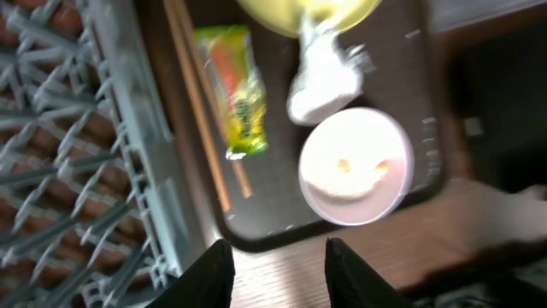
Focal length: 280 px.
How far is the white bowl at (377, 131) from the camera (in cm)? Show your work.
Physical span ≈ 12.3 cm
Edges: (356, 108), (356, 224)
Apparent span = 224 - 108 = 116 px
Distance = focal length × physical span / apparent span = 280 × 12.3 / 116 = 29.7 cm
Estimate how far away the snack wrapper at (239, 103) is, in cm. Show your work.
Physical span ≈ 13.7 cm
Edges: (221, 27), (252, 153)
Apparent span = √((252 - 221)² + (153 - 27)²) = 130 px
Distance = focal length × physical span / apparent span = 280 × 13.7 / 130 = 29.5 cm
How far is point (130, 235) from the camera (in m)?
0.291
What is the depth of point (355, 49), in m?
0.317
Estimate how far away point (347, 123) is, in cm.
29.7
